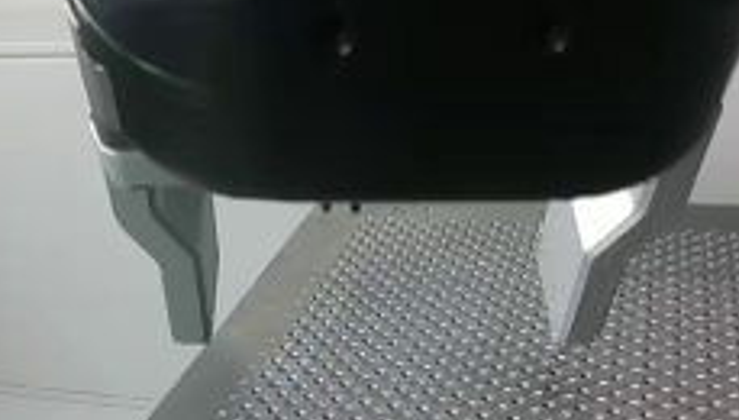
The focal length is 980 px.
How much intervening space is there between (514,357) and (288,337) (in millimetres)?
171

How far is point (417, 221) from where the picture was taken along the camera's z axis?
93.2 cm

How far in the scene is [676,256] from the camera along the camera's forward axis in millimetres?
828

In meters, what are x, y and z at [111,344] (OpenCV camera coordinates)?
(-0.482, 0.249, 1.795)

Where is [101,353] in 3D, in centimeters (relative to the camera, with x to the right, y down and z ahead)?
(-50.6, 27.0, 181.2)

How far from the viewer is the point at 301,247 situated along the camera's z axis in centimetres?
89.3

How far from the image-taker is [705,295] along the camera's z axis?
768 mm

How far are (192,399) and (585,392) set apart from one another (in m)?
0.269

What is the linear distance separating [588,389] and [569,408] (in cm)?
2.7

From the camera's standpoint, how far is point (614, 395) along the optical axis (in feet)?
2.133

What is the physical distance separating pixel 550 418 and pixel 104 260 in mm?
1235

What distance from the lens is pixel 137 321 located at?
5.763ft

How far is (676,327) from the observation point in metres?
0.726

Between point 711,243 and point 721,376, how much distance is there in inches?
8.21

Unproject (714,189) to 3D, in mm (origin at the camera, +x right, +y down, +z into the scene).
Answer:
(470, -27, 1383)

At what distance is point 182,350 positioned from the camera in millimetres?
1753

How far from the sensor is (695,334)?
71.5 centimetres

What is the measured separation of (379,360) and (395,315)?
0.067 metres
